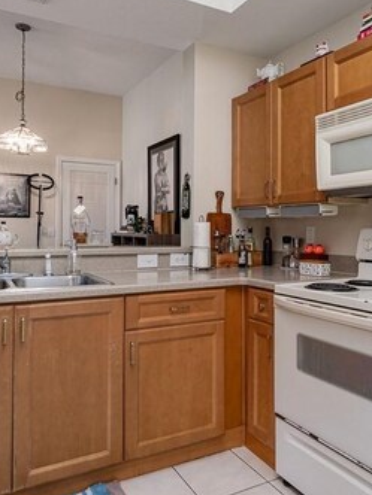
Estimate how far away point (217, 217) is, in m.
2.88
